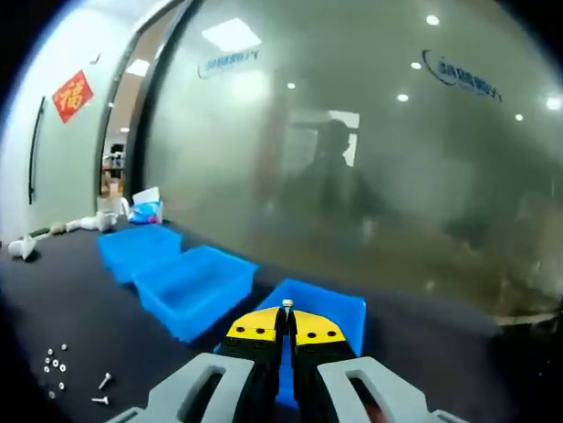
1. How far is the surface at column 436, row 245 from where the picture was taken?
Along the camera's viewing axis, the surface at column 436, row 245 is 0.292 m out.
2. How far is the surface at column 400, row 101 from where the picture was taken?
Along the camera's viewing axis, the surface at column 400, row 101 is 0.287 m out.
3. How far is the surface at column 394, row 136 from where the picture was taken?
Along the camera's viewing axis, the surface at column 394, row 136 is 0.305 m out.
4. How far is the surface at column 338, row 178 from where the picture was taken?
Along the camera's viewing axis, the surface at column 338, row 178 is 0.365 m out.
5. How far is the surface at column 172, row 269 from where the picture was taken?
Along the camera's viewing axis, the surface at column 172, row 269 is 0.259 m out.
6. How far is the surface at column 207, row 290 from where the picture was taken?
Along the camera's viewing axis, the surface at column 207, row 290 is 0.283 m out.
